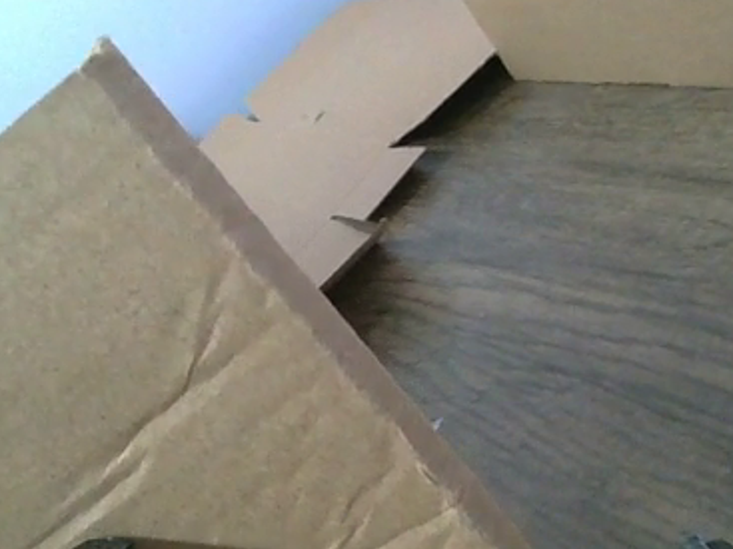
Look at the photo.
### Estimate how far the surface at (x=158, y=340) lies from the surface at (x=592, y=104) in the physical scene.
about 13.7 inches

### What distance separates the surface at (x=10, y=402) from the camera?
about 3.4 inches

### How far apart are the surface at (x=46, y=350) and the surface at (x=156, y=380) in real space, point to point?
about 0.5 inches

